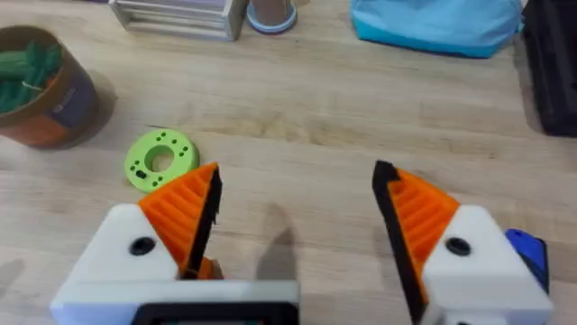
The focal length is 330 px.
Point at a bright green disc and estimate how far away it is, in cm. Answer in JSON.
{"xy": [159, 160], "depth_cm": 43.5}
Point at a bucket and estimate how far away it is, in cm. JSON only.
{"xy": [41, 90], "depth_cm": 38.5}
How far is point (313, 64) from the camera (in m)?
0.50
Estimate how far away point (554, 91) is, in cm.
42.7
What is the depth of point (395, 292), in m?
0.37
